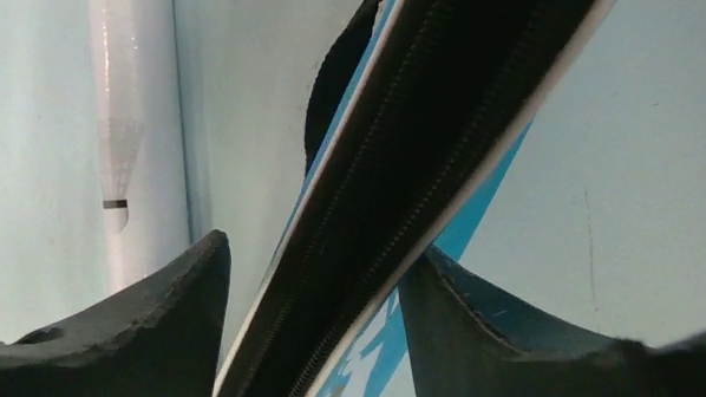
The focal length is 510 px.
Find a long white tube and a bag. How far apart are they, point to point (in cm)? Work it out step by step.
Long white tube: pixel (128, 97), depth ≈ 36.8 cm
Bag: pixel (470, 51), depth ≈ 8.5 cm
Offset in the image plane ≈ 16.6 cm
Depth offset = 36.8 - 8.5 = 28.3 cm
Straight-line distance = sqrt(offset in the image plane^2 + depth offset^2) = sqrt(16.6^2 + 28.3^2) = 32.8 cm
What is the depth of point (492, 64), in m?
0.085
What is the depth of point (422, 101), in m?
0.092
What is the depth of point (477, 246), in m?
0.297
